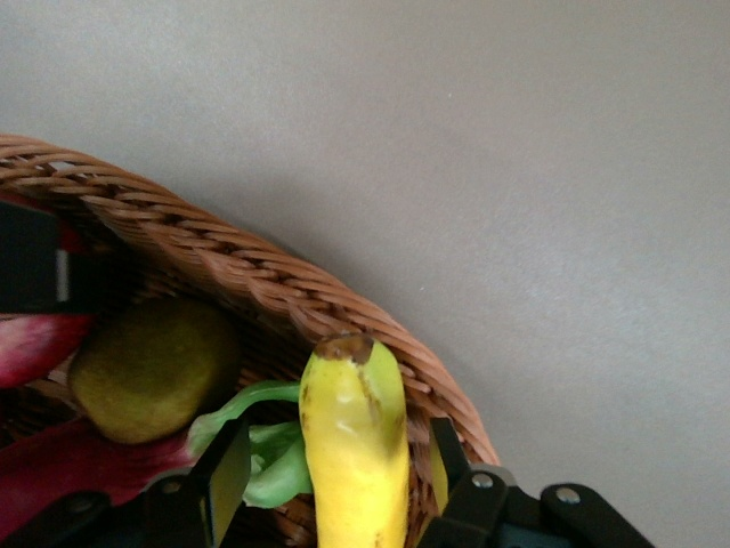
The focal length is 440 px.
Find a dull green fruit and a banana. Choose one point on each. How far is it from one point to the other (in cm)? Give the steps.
Dull green fruit: pixel (153, 368), depth ≈ 17.9 cm
Banana: pixel (353, 446), depth ≈ 14.0 cm
Difference in the image plane ≈ 8.4 cm
Depth difference = 17.9 - 14.0 = 3.9 cm
Distance = √(difference in the image plane² + depth difference²) = √(8.4² + 3.9²) = 9.3 cm
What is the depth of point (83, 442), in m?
0.180
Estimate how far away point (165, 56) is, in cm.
22.5
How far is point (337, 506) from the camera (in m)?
0.155
